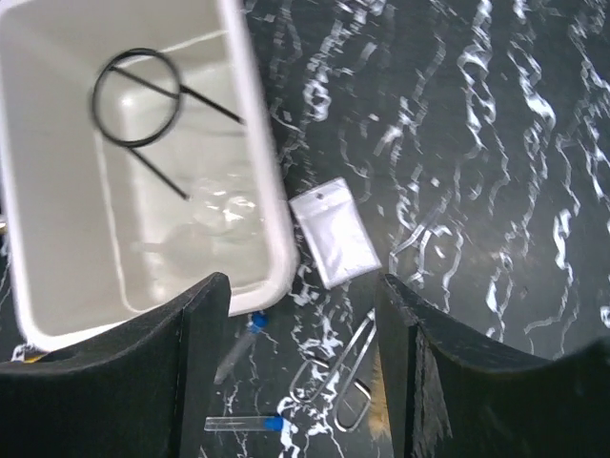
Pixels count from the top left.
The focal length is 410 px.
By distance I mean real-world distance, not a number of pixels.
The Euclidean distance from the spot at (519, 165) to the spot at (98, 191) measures 41.2cm.
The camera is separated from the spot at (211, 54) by 44.2cm.
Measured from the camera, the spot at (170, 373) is 9.3cm away.
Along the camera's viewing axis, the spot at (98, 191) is 41.7cm out.
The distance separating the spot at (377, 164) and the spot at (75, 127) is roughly 29.8cm.
